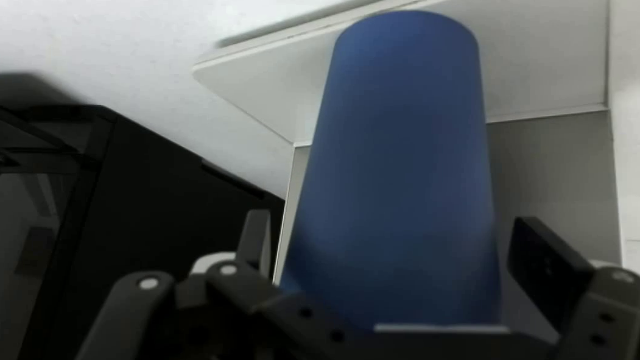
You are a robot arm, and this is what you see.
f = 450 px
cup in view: yes
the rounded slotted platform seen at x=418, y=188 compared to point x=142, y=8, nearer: not found
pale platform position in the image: x=553, y=50
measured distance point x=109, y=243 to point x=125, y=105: 10.5 centimeters
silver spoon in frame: no
